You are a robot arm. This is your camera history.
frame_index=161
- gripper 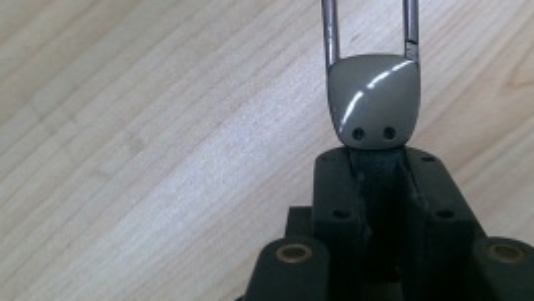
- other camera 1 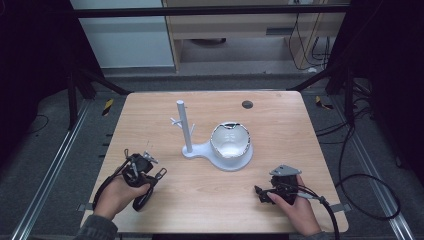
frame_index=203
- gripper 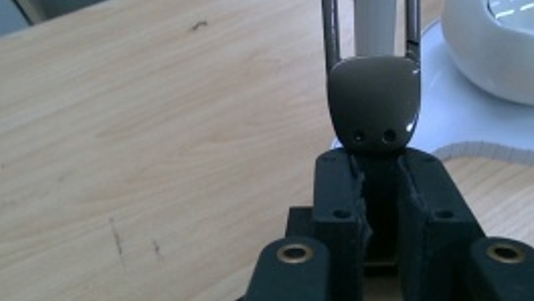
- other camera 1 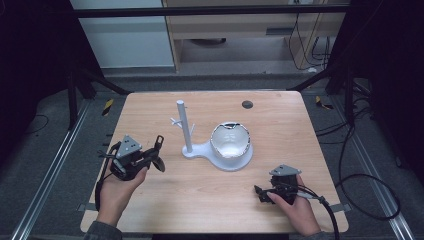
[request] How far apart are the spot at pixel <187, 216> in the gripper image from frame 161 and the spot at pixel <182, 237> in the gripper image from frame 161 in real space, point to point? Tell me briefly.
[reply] Looks like 0.7 centimetres.
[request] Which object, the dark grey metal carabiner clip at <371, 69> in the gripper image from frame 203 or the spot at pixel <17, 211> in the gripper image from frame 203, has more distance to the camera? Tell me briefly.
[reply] I think the spot at pixel <17, 211> in the gripper image from frame 203.
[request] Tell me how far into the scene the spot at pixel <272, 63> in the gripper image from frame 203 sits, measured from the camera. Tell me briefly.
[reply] It's 38.0 centimetres away.
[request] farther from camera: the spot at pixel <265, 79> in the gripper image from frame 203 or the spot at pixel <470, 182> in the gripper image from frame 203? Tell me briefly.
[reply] I think the spot at pixel <265, 79> in the gripper image from frame 203.
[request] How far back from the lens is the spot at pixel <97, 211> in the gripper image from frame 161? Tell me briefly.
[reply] Approximately 16.4 centimetres.
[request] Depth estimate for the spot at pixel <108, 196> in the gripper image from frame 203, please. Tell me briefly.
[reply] 31.6 centimetres from the camera.
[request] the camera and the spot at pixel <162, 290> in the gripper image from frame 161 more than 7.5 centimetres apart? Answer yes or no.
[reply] yes
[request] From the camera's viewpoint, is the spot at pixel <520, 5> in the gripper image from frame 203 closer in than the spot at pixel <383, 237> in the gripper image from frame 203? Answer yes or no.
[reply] no
